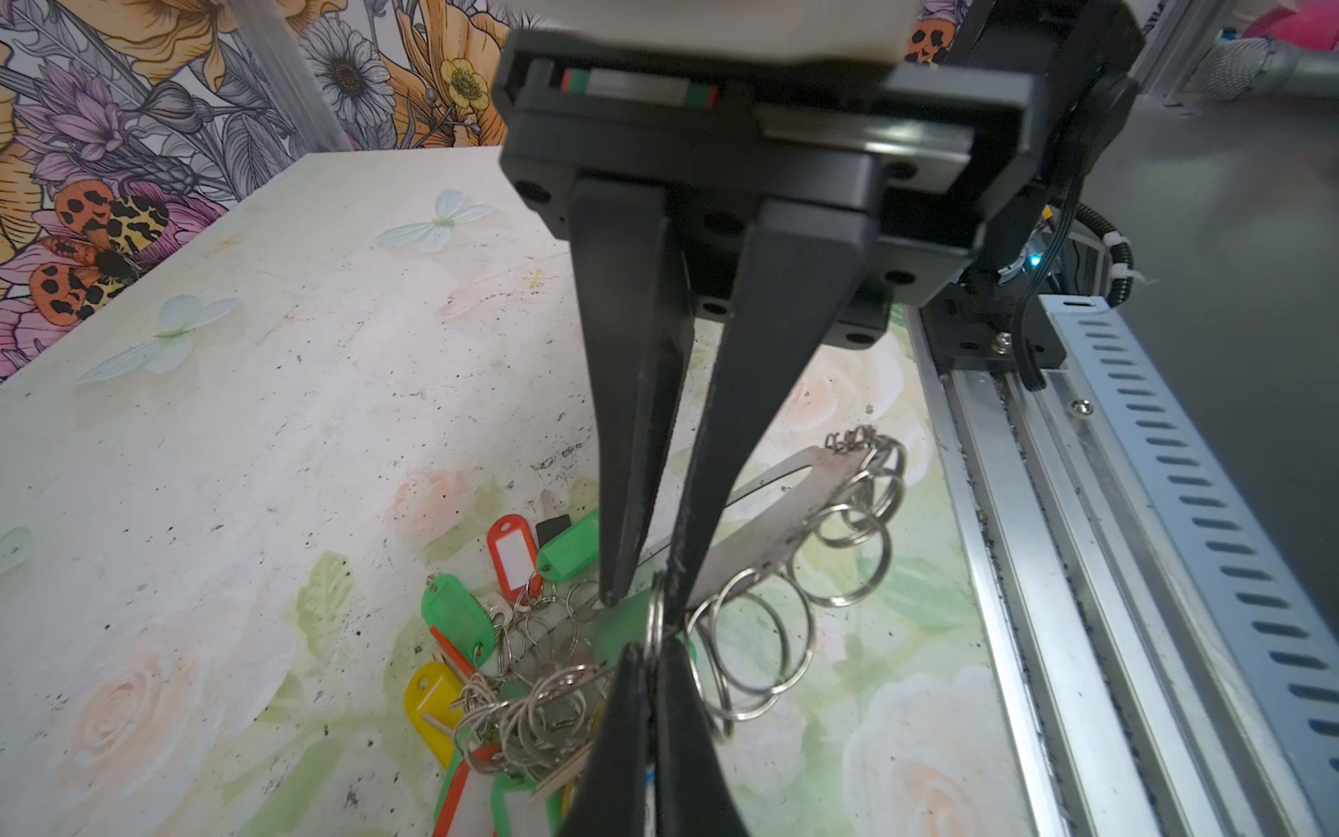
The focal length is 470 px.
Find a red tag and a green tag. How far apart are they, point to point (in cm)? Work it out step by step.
Red tag: at (513, 550), depth ≈ 24.2 cm
Green tag: at (453, 612), depth ≈ 22.6 cm
Offset across the image ≈ 3.4 cm
Depth offset = 24.2 - 22.6 = 1.6 cm
Straight-line distance = √(offset across the image² + depth offset²) = √(3.4² + 1.6²) = 3.8 cm
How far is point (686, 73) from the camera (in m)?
0.085
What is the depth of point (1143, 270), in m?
0.326
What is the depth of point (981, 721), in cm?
18.2
